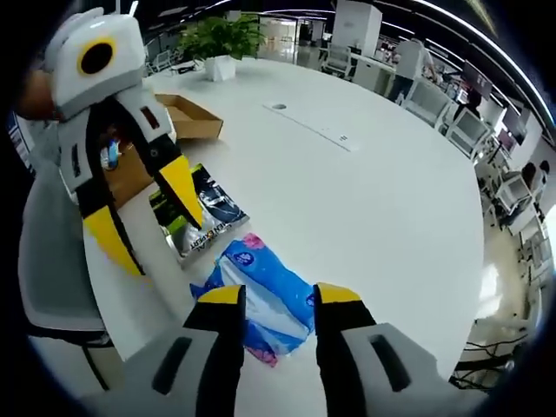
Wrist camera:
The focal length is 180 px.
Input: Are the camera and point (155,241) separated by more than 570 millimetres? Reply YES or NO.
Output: NO
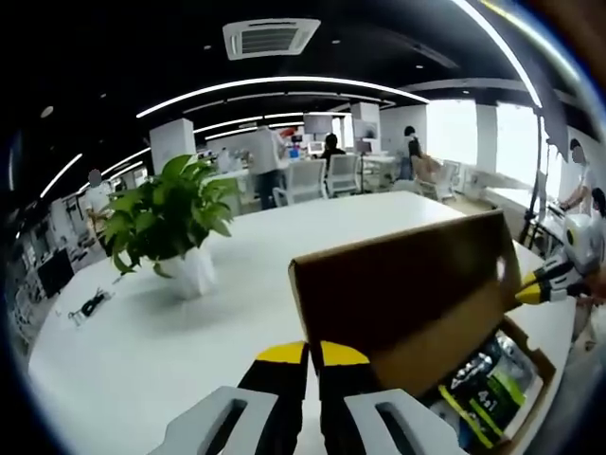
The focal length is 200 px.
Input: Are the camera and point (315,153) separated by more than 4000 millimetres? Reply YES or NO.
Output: NO
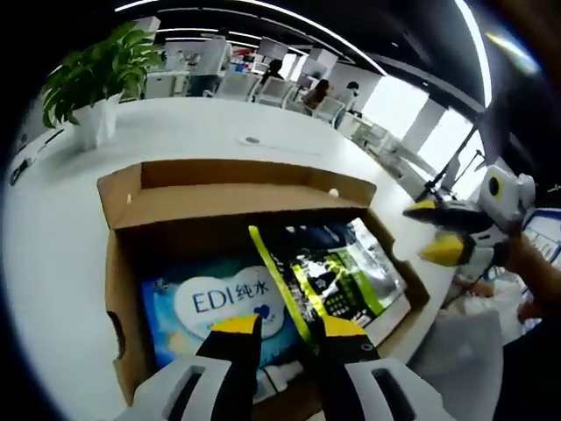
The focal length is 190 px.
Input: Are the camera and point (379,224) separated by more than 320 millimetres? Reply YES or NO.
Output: NO
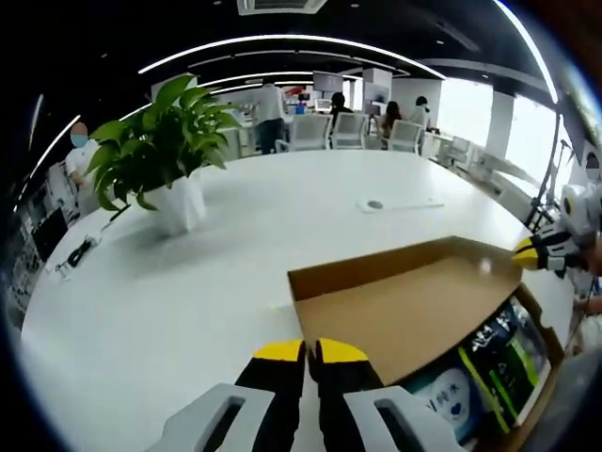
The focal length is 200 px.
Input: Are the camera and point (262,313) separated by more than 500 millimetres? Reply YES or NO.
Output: NO
